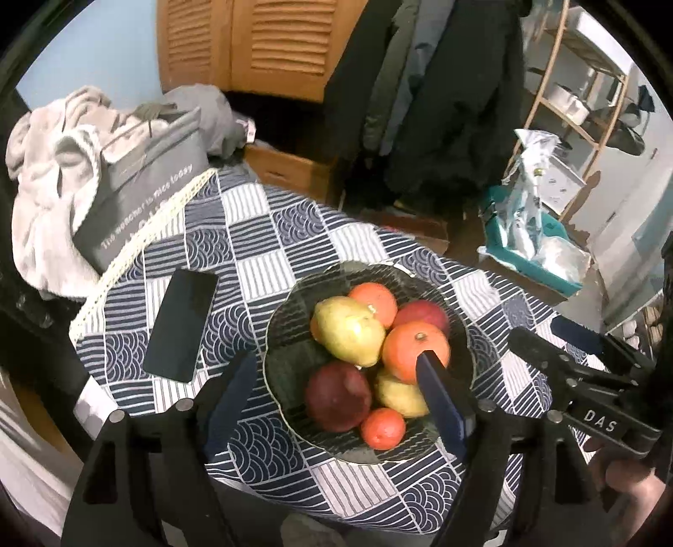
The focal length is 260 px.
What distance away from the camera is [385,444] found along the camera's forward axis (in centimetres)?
21.3

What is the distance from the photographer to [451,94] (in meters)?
0.36

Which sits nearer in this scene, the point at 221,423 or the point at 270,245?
the point at 221,423

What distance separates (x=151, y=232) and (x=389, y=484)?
18.92 inches

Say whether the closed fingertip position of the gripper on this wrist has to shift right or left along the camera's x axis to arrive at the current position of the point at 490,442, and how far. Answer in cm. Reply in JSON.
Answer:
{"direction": "right", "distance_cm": 4.6}

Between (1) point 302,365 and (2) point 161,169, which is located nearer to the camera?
(1) point 302,365

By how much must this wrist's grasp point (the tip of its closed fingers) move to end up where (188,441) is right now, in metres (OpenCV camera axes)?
(-0.042, 0.011, -0.075)

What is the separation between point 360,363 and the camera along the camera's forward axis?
0.25 metres

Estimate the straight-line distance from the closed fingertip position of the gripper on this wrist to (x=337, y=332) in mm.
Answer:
103

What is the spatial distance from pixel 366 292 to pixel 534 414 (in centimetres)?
35.2

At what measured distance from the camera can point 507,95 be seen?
1.185ft

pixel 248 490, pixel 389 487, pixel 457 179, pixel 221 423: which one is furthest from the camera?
pixel 457 179

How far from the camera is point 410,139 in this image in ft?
1.53

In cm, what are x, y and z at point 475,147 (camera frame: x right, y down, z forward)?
(34.4, -33.4, 50.1)

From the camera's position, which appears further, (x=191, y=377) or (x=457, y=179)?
(x=457, y=179)

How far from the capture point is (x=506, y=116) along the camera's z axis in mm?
397

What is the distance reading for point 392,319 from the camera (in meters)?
0.30

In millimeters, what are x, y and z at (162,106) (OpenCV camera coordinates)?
(-396, -408, 387)

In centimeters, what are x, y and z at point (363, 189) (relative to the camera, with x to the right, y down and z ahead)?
(9.3, -30.9, 80.7)

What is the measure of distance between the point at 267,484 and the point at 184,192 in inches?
17.85

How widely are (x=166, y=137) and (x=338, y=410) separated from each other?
1.577 feet

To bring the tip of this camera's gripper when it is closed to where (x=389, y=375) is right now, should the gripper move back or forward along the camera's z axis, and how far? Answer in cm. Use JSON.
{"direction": "forward", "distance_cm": 12.4}

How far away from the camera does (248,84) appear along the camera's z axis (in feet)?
1.87

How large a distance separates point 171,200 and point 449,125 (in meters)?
0.55

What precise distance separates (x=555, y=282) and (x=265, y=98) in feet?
3.47

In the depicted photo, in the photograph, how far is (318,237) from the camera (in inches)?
15.22

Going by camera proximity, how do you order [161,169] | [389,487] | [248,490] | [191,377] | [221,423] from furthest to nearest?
[161,169]
[191,377]
[389,487]
[248,490]
[221,423]
